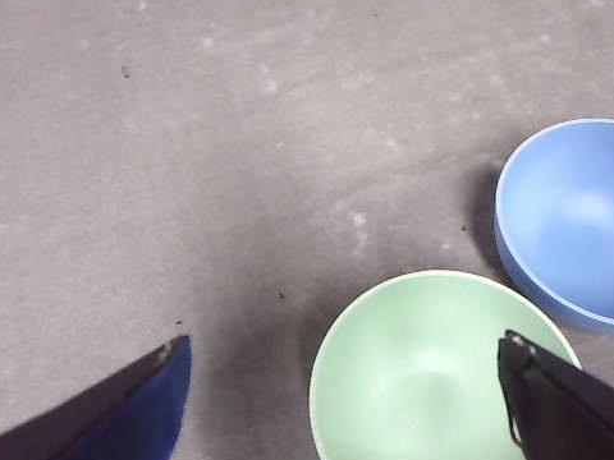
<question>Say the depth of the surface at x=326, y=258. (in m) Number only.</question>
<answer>0.437</answer>
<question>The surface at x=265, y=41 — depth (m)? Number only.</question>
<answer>0.555</answer>
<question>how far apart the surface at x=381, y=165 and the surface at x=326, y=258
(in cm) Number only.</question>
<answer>9.7</answer>
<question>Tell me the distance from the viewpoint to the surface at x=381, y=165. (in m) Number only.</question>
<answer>0.476</answer>
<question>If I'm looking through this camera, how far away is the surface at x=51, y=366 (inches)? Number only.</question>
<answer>16.3</answer>
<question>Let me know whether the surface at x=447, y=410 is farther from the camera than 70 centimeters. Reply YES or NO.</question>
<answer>NO</answer>
